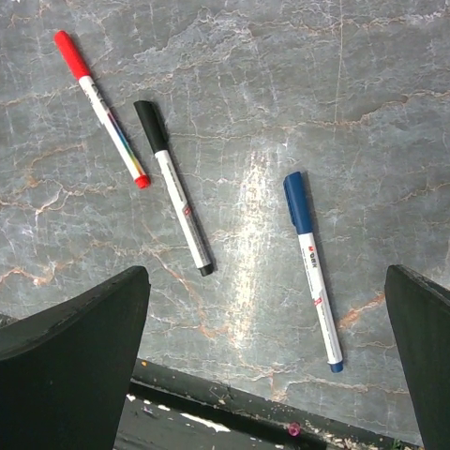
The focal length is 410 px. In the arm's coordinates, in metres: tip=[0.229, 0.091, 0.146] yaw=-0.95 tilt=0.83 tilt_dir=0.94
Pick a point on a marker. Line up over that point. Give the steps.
Marker: pixel (67, 47)
Where the gripper would land: (334, 231)
Error right in the image ≈ -0.211 m
Error up in the image ≈ 0.140 m
Image right, in the arm's axes = (cos(yaw), sin(yaw)) = (cos(-0.95), sin(-0.95)) = (0.582, -0.813)
Image up, in the arm's axes = (-sin(yaw), cos(yaw)) = (0.813, 0.582)
Move = error right · image right + error up · image up = -0.211 · (0.582, -0.813) + 0.140 · (0.813, 0.582) = (-0.009, 0.253) m
New position = tip + move = (0.229, 0.091) + (-0.009, 0.253) = (0.220, 0.344) m
Length of the move = √((-0.009)² + 0.253²) = 0.253 m
Lined up to begin with (within 0.02 m)? 0.253 ≥ 0.02, so no
